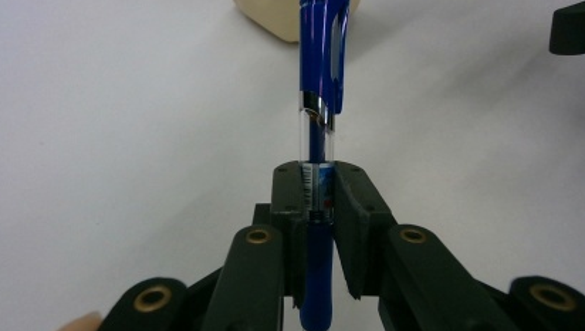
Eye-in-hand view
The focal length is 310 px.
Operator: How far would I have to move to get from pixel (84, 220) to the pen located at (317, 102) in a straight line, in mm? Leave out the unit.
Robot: 152
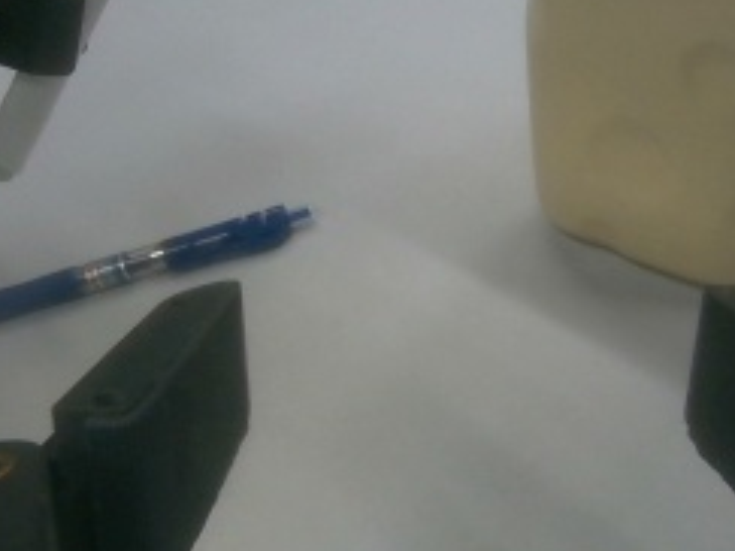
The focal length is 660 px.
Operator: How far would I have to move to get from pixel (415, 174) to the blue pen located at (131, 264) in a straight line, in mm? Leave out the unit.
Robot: 118
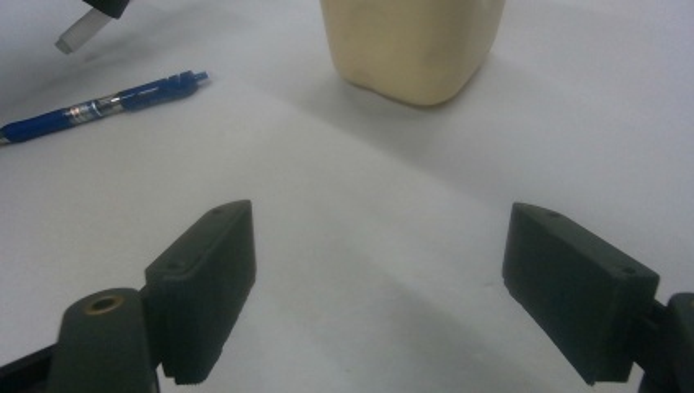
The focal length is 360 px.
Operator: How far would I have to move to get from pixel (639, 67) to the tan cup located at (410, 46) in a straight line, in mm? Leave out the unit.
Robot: 148
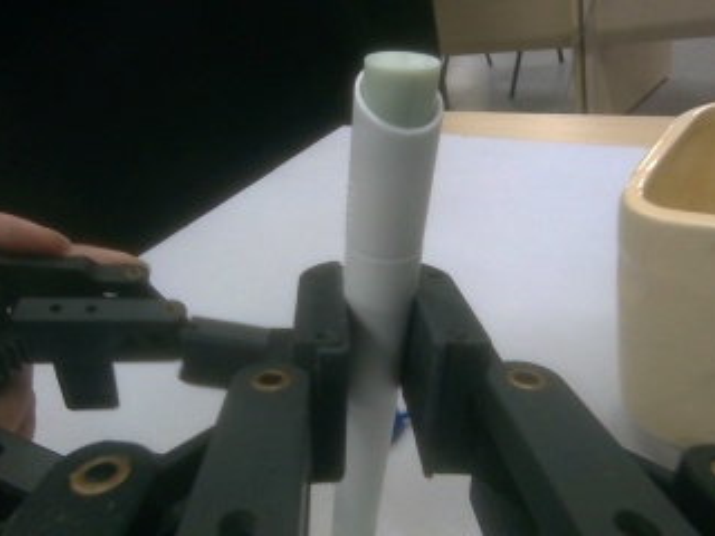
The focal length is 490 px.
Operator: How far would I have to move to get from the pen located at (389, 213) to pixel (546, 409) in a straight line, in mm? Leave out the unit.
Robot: 35
